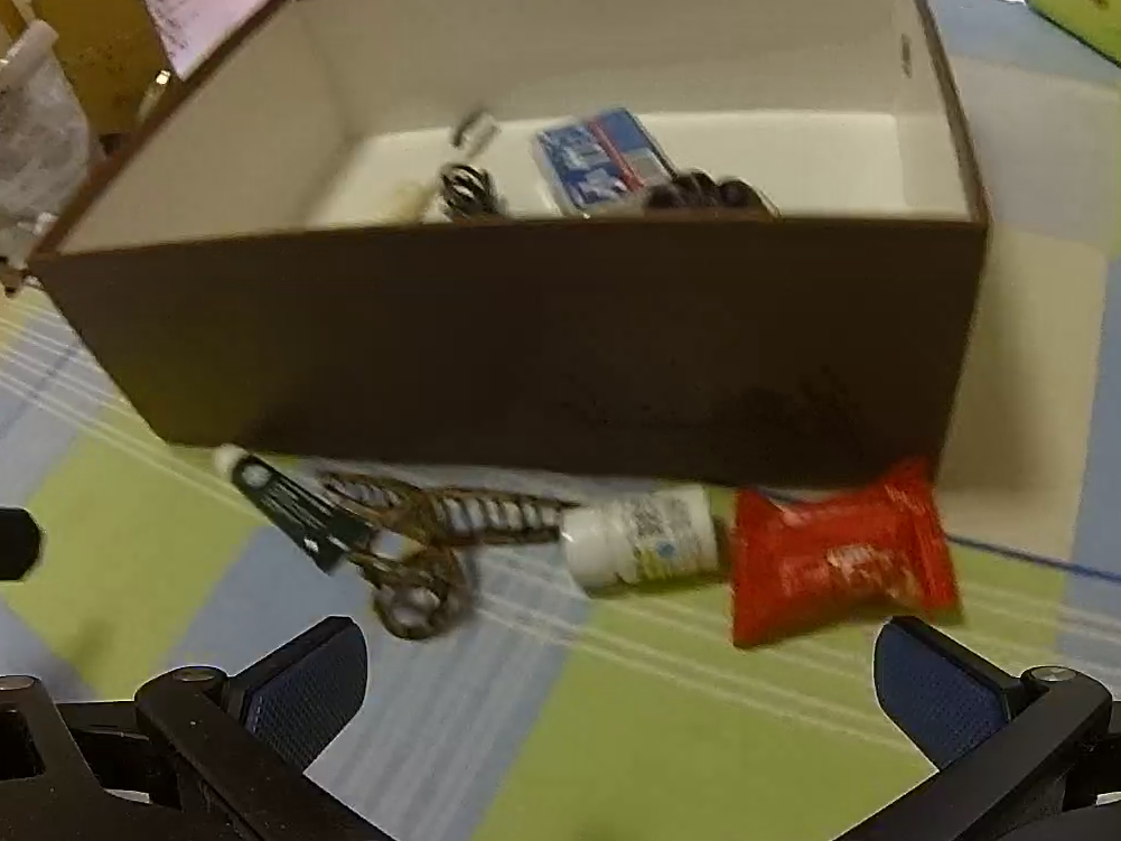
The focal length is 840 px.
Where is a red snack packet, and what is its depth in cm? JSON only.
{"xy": [804, 560], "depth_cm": 23.7}
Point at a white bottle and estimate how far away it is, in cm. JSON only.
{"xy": [661, 535], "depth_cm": 25.0}
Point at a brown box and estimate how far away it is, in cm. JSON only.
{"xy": [232, 267], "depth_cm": 23.7}
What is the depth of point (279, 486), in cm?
30.2
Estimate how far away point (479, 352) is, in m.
0.249
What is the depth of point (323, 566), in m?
0.286
